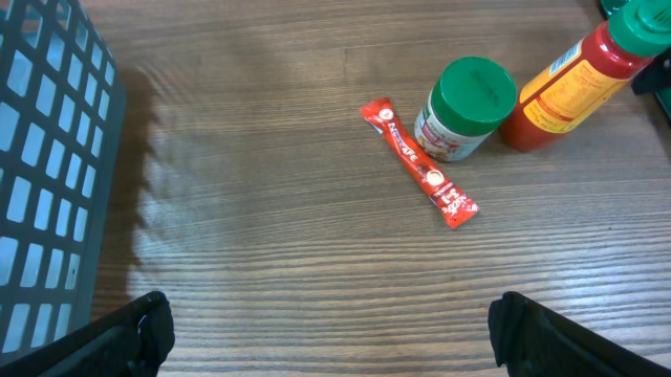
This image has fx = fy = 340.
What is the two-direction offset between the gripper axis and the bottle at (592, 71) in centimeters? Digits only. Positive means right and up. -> [19.3, 4.1]
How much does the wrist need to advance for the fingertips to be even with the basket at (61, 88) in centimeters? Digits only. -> 17.7
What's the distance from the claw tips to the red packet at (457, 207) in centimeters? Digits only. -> 25.7
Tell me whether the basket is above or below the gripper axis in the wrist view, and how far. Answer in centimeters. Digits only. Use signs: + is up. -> 3.1
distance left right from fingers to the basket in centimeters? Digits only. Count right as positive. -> -19.7
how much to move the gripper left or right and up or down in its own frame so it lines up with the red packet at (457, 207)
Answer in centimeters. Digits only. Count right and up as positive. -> [11.6, -8.6]
